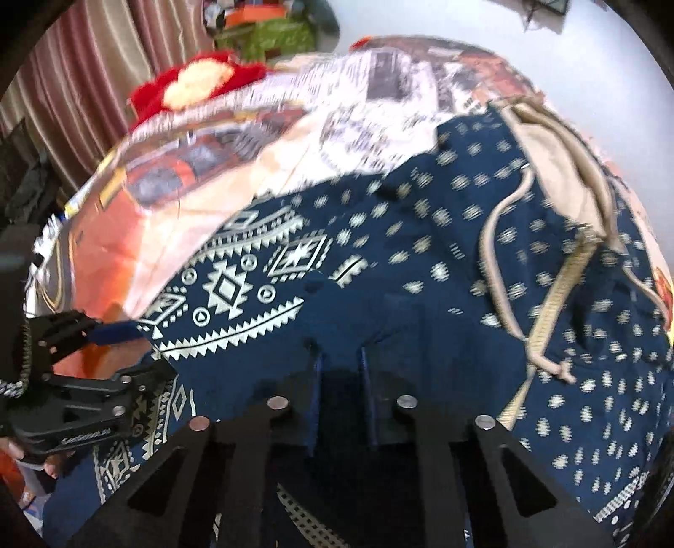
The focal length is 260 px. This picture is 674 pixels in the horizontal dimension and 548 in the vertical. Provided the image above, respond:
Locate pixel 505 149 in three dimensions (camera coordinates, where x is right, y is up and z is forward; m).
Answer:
(0.133, 0.107, 0.155)

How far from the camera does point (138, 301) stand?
0.18 meters

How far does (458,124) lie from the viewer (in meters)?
0.16

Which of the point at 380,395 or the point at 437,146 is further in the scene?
the point at 437,146

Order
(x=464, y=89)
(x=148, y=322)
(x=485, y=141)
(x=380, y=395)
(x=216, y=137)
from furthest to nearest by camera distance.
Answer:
(x=464, y=89) → (x=216, y=137) → (x=485, y=141) → (x=148, y=322) → (x=380, y=395)

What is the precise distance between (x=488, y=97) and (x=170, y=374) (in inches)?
21.53

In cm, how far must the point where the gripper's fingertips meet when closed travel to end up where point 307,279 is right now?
6.2

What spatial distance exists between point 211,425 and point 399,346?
0.10m

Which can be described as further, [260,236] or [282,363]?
[260,236]

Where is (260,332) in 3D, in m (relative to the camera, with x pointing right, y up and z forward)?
(-0.048, -0.030, 0.152)

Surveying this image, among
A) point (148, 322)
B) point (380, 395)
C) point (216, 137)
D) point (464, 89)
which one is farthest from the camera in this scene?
point (464, 89)

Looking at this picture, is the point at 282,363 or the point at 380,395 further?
the point at 282,363

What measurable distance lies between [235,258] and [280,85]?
31.6 cm

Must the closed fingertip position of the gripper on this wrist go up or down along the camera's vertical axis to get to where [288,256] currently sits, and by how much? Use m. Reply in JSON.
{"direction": "up", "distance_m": 0.056}

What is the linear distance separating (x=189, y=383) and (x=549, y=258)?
24.5cm

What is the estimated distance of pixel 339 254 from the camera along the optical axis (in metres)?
0.18

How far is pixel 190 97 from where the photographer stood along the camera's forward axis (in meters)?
0.30

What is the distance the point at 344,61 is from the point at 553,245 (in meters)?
0.45

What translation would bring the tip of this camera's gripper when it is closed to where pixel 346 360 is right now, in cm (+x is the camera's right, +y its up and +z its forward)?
(0.2, -0.2, -0.1)

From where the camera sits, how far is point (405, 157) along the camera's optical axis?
0.659ft

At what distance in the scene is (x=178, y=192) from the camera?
0.659ft

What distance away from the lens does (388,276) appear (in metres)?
0.17

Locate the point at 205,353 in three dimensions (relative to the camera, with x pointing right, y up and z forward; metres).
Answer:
(-0.082, -0.042, 0.139)

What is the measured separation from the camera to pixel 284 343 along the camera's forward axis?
0.480 feet

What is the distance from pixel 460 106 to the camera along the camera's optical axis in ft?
0.97

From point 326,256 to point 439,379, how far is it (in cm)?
11.1

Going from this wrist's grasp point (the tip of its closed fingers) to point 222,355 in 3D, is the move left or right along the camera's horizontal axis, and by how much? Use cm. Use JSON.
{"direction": "left", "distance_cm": 7.2}
